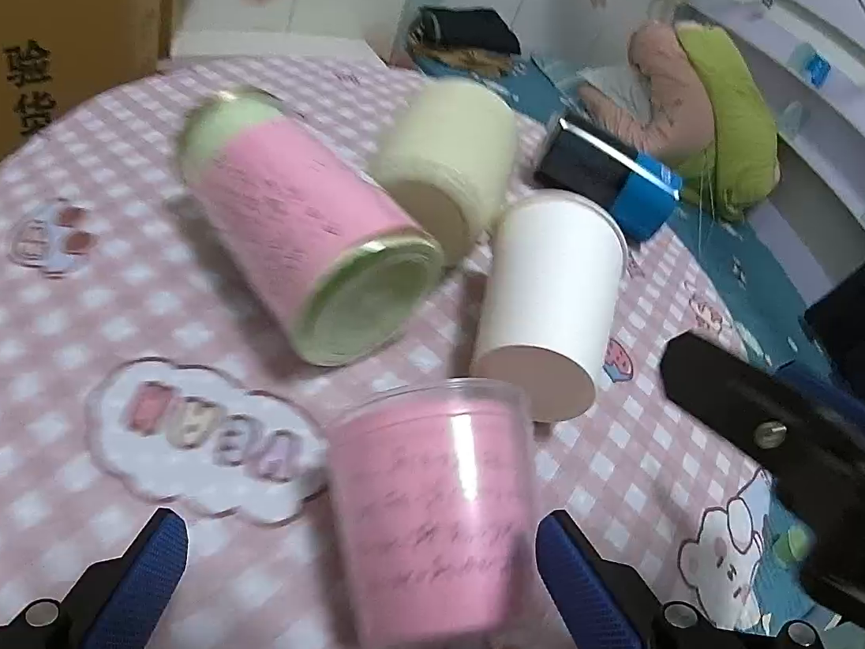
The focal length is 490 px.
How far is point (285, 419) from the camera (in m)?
0.185
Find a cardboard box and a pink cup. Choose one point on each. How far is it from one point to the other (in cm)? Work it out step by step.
Cardboard box: pixel (43, 21), depth ≈ 56.3 cm
Pink cup: pixel (432, 492), depth ≈ 11.8 cm
Offset in the image plane ≈ 92.8 cm
Depth offset = 56.3 - 11.8 = 44.5 cm
Total distance = sqrt(offset in the image plane^2 + depth offset^2) = sqrt(92.8^2 + 44.5^2) = 102.9 cm
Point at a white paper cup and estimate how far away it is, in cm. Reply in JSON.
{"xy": [559, 256], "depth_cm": 18.8}
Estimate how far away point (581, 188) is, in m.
0.316
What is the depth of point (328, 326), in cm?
17.4
